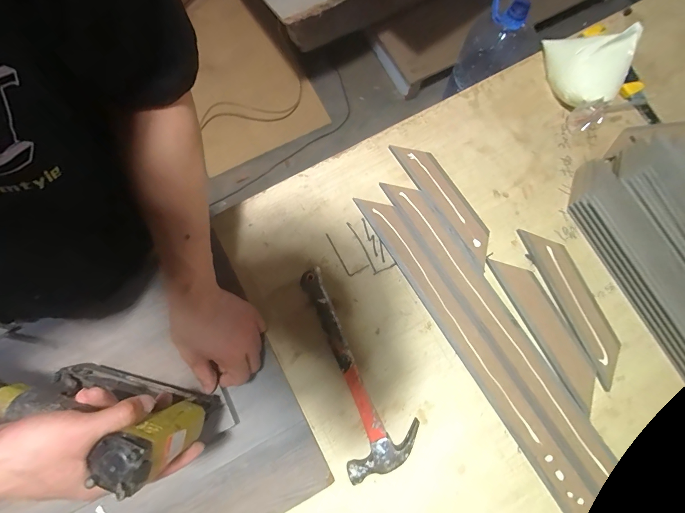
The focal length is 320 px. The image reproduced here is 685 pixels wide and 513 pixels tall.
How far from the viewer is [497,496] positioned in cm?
40.0

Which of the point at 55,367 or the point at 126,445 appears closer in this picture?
the point at 126,445

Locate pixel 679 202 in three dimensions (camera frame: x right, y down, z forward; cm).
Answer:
(43.0, -6.9, 41.3)

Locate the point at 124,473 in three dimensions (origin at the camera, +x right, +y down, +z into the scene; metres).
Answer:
(-0.167, 0.167, 0.247)

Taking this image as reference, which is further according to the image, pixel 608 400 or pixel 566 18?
pixel 566 18

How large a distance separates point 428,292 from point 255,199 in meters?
0.284

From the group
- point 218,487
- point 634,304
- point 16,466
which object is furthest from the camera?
point 634,304

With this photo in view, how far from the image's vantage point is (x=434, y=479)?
1.328ft

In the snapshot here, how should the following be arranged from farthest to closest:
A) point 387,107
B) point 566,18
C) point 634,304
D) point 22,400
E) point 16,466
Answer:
1. point 566,18
2. point 387,107
3. point 634,304
4. point 22,400
5. point 16,466

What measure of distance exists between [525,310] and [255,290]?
0.372 meters

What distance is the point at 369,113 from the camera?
1.399 meters

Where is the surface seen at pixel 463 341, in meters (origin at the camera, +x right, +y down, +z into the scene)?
(0.161, 0.113, 0.432)

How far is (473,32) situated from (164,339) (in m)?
1.238

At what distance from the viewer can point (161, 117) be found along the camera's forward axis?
29.1 cm

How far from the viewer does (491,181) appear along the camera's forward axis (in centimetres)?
48.5

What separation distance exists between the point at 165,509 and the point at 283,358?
225mm

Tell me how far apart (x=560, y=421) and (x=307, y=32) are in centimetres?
147.7

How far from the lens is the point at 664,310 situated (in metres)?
0.428

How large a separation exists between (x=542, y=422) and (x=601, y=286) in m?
0.204

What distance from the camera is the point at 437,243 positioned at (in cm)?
45.9

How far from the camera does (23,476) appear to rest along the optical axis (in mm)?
235

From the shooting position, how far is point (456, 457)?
1.342ft
